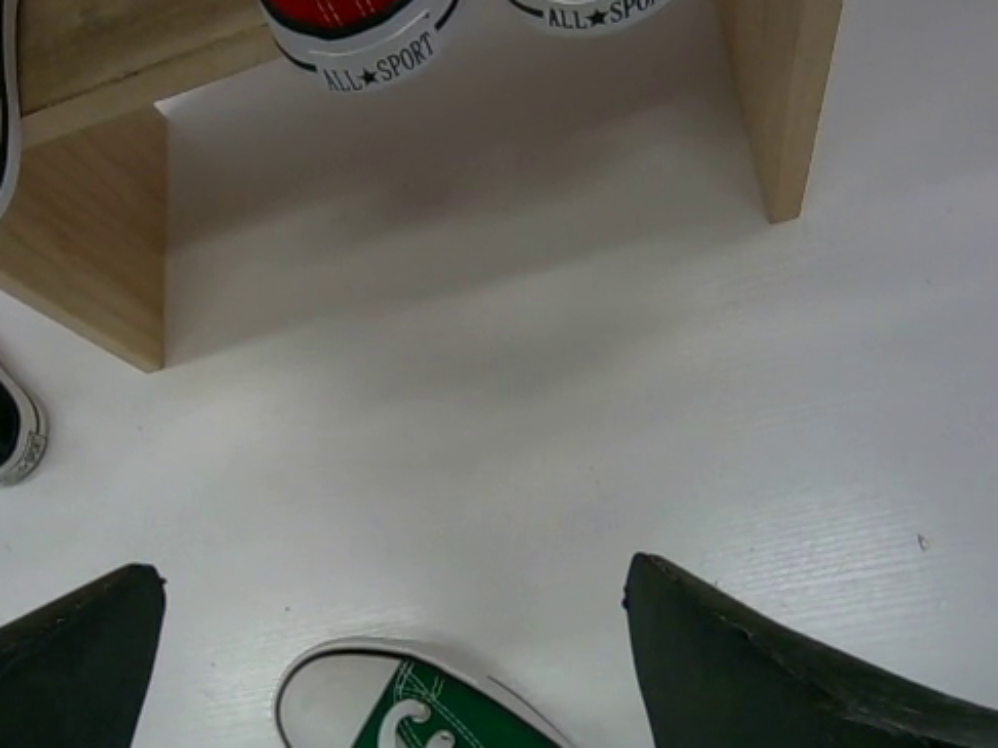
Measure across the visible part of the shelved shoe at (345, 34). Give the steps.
True size ≈ 4.9 cm
Edges: (275, 34), (441, 34)
Apparent size = 441 - 275 = 166 px
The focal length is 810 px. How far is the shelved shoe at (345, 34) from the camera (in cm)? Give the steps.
Depth = focal length · true size / apparent size = 810 · 4.9 / 166 = 23.9 cm
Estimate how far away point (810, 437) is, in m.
0.386
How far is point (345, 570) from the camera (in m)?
0.447
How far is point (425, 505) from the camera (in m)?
0.441
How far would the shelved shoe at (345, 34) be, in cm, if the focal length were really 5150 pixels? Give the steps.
Depth = focal length · true size / apparent size = 5150 · 4.9 / 166 = 152.0 cm
